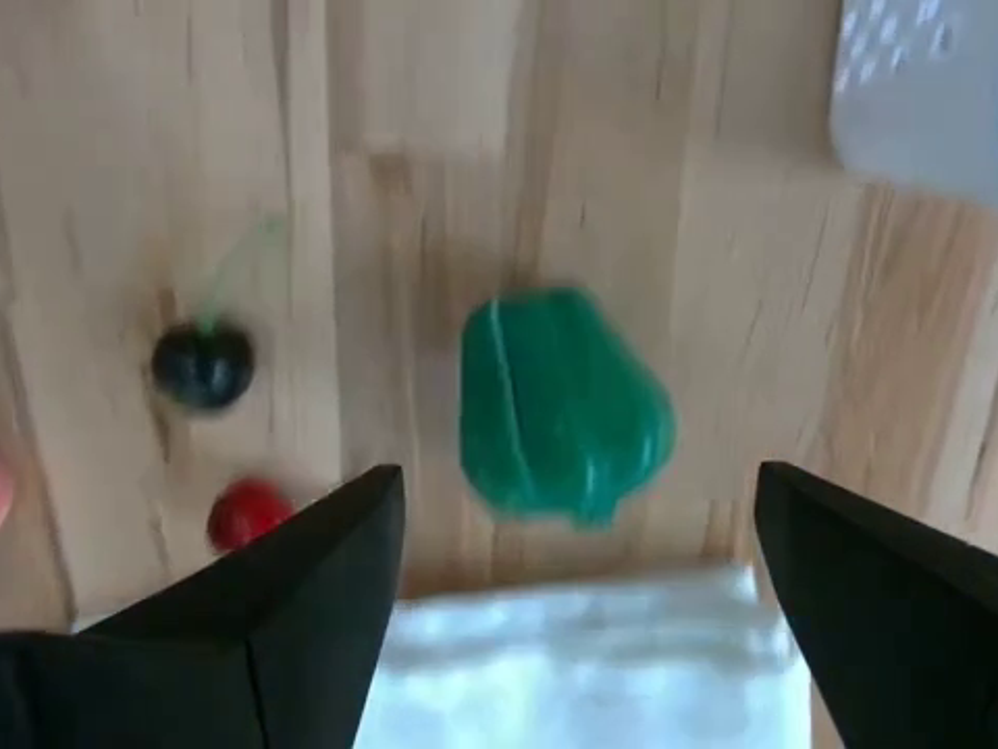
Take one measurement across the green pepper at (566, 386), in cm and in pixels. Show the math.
Actual span ~ 5.6 cm
Endpoints: (566, 288), (566, 519)
Span in pixels = 519 - 288 = 231 px
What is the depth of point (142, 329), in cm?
18.5
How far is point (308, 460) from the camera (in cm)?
19.4
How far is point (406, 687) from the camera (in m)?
0.20
